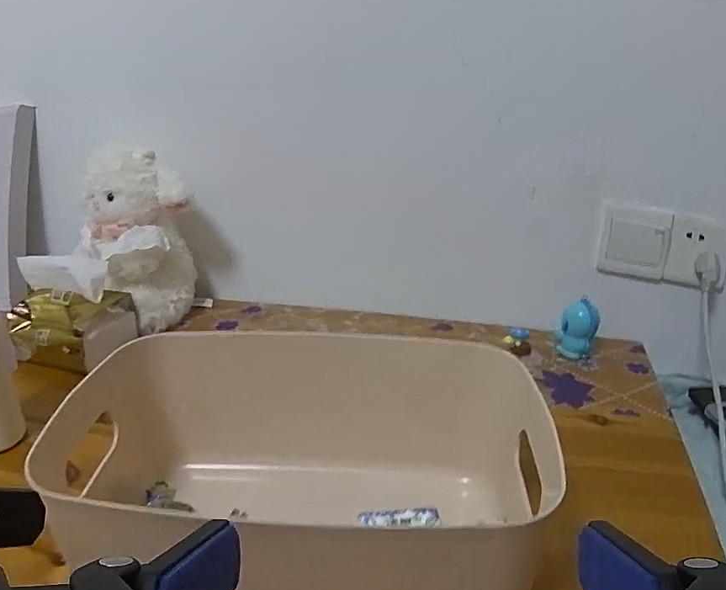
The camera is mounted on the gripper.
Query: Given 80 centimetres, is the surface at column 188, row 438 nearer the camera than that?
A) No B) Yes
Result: B
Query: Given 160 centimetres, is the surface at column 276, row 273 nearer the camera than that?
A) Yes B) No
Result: A
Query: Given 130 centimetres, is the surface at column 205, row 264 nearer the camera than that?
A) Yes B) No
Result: A
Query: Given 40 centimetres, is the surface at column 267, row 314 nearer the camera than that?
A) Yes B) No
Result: B
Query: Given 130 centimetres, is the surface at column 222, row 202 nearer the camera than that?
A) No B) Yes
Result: B
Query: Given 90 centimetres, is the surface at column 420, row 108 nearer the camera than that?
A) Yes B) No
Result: A
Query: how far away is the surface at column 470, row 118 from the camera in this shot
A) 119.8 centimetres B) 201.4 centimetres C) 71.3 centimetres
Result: C
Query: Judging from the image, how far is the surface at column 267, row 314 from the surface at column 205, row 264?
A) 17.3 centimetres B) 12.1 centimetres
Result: B
